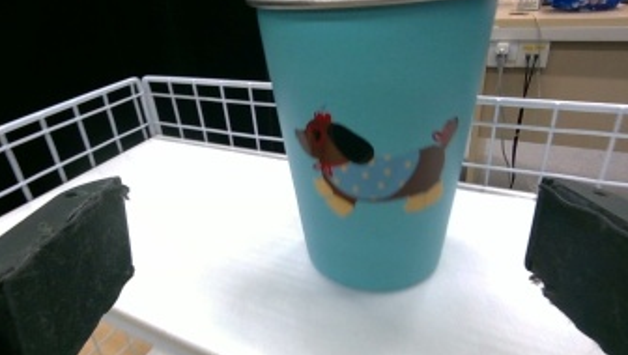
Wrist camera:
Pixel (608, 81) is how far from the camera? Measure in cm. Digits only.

126.6

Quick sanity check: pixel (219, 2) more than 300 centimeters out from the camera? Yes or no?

No

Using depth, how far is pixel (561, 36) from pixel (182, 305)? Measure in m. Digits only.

1.409

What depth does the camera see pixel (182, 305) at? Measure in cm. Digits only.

16.7

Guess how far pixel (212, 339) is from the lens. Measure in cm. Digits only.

15.1

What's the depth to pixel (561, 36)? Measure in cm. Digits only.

123.1

